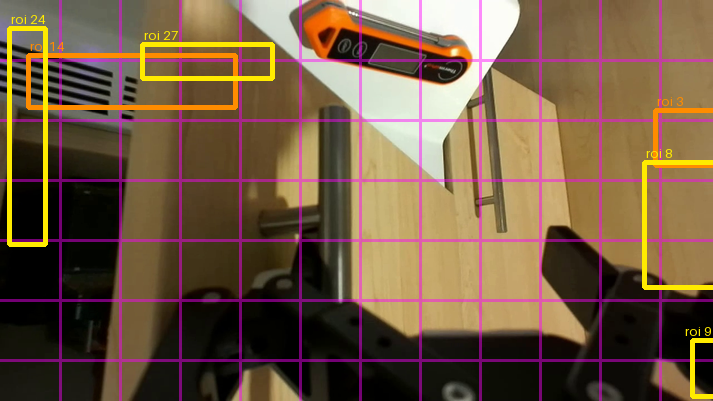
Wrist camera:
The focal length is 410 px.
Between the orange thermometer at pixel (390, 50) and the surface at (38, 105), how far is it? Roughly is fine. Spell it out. Twenty-three centimetres
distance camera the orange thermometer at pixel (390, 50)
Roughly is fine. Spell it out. Thirty-two centimetres
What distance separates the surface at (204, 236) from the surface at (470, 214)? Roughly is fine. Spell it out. Forty centimetres
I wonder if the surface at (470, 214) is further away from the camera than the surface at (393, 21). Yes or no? Yes
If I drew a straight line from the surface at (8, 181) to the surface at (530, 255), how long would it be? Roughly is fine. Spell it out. Fifty-seven centimetres
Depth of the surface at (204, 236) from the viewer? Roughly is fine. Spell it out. Thirteen centimetres
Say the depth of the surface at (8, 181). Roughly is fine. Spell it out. Thirty-one centimetres
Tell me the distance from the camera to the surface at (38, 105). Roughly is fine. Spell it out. Twenty-four centimetres
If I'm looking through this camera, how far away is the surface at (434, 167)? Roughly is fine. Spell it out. Forty-seven centimetres
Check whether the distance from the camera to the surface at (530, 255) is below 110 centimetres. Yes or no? Yes
